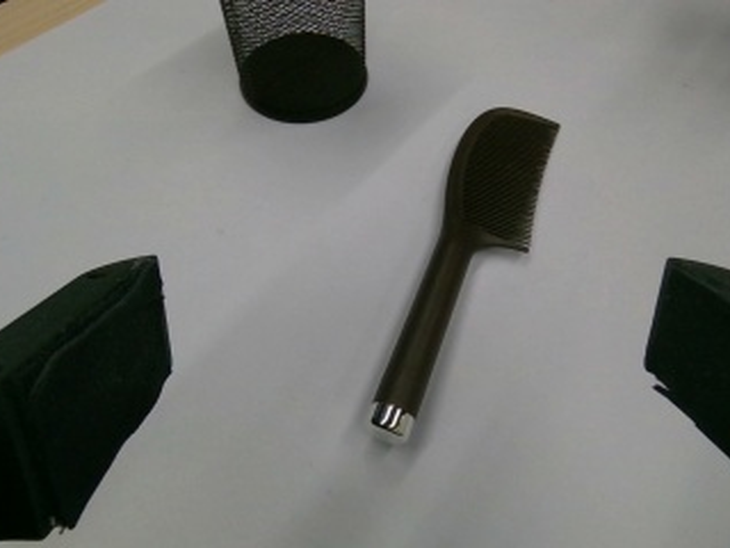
Guess how far the cup at (297, 55) is from the lens.
A. 26.9 centimeters
B. 13.3 centimeters
Answer:
A.
Depth estimate for the comb at (464, 261), please.
A. 12.1 centimeters
B. 23.9 centimeters
Answer:
B.
How far is pixel (119, 204) from where the picture was taken?
A. 27.5 centimeters
B. 57.8 centimeters
C. 121.4 centimeters
D. 255.0 centimeters
Answer:
A.
What's the depth to pixel (430, 245)?
A. 40.6 centimeters
B. 25.9 centimeters
Answer:
B.
What is the distance between the camera and pixel (39, 39)?
A. 4.0 centimeters
B. 35.3 centimeters
C. 17.0 centimeters
D. 8.2 centimeters
Answer:
B.
How much distance separates the camera from pixel (473, 437)?
A. 4.8 centimeters
B. 10.0 centimeters
C. 2.3 centimeters
D. 20.9 centimeters
Answer:
D.
Can you estimate how far the comb at (464, 261) is from the cup at (297, 55)?
A. 62.3 centimeters
B. 129.9 centimeters
C. 29.9 centimeters
D. 14.3 centimeters
Answer:
D.
In this picture, how far from the camera is pixel (658, 441)?
A. 9.5 centimeters
B. 44.9 centimeters
C. 20.6 centimeters
Answer:
C.
